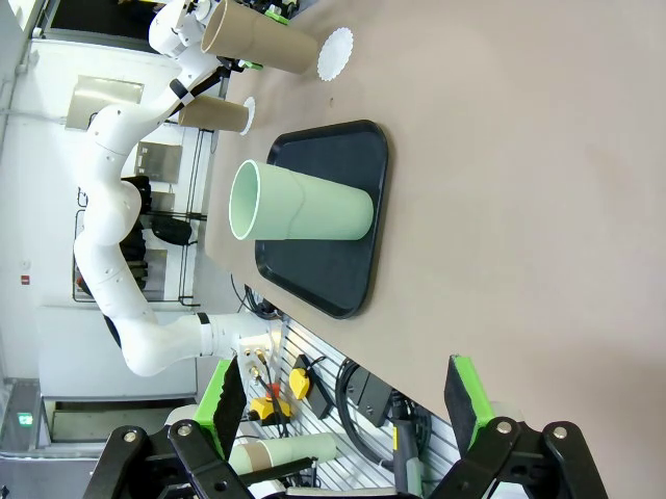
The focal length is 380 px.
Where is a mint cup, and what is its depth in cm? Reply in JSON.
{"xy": [278, 203], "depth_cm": 37.7}
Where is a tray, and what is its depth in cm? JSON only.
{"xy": [327, 272], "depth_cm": 54.5}
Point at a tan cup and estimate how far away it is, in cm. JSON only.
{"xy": [239, 33], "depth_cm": 46.8}
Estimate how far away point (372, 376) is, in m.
0.660
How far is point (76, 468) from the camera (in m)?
2.578
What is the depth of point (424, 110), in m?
0.399
